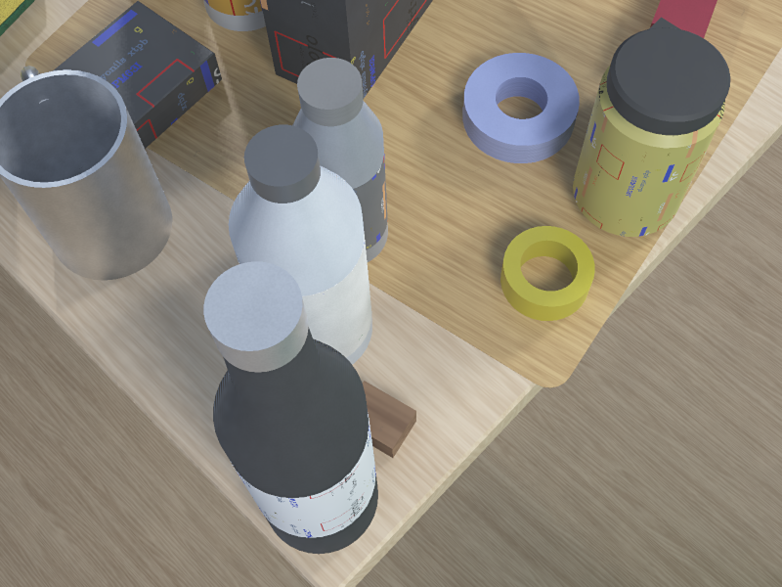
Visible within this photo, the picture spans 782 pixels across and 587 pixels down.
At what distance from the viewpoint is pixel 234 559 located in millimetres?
1390

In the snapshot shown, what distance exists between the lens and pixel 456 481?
143.3 cm

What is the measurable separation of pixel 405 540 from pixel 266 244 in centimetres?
106.2

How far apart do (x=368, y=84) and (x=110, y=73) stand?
159mm

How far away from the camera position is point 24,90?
1.618 ft

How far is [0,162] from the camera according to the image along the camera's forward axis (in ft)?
1.59

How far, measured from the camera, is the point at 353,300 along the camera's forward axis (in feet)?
1.52

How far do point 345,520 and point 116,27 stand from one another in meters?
0.35

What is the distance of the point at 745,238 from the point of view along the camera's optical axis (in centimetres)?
160.5

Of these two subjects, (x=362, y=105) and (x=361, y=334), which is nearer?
(x=362, y=105)

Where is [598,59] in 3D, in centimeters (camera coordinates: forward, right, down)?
(61.5, 13.5, -15.2)

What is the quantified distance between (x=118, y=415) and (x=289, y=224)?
46.39 inches

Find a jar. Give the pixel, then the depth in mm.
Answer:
(649, 130), 465 mm

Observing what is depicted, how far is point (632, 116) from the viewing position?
0.46 meters

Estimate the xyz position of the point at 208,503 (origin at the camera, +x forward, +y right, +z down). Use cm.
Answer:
(142.7, -27.4, 31.6)

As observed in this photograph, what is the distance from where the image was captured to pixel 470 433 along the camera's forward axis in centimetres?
50.7

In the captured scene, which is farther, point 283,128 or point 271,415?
point 283,128

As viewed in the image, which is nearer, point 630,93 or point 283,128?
point 283,128
